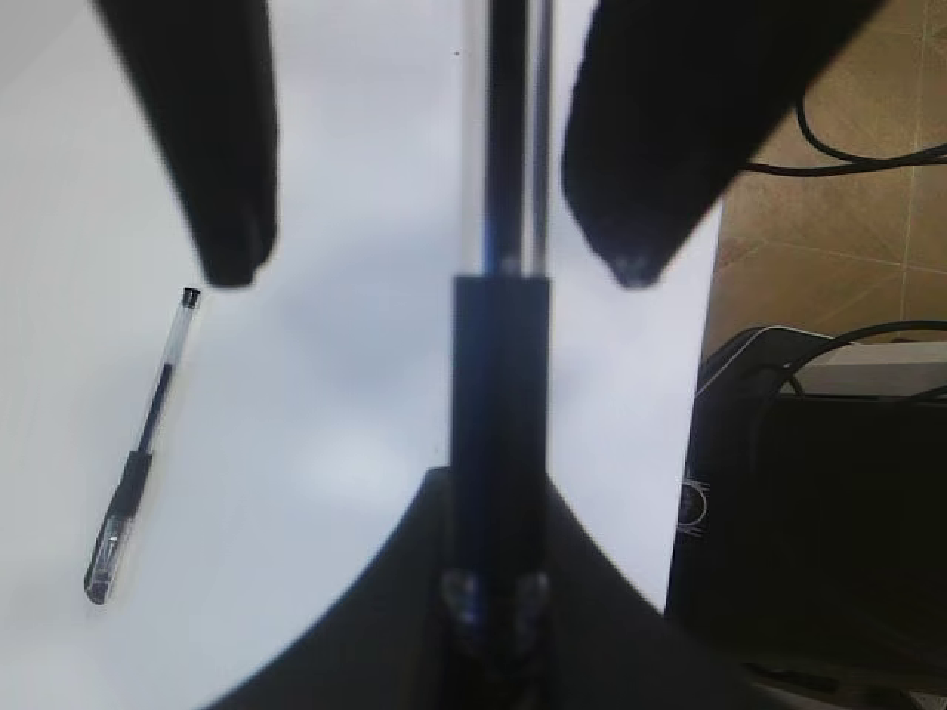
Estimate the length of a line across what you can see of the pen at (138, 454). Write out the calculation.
Real span ≈ 15.0 cm
Endpoints: (92, 601), (192, 289)
Apparent span = sqrt((192 - 92)^2 + (601 - 289)^2) = 328 px
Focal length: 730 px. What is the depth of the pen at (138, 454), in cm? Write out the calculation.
Distance = focal length * real span / apparent span = 730 * 15.0 / 328 = 33.4 cm
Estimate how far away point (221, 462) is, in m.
0.345
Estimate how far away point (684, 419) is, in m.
0.331
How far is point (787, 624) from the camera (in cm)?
64.1
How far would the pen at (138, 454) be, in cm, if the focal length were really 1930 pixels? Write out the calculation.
Distance = focal length * real span / apparent span = 1930 * 15.0 / 328 = 88.3 cm
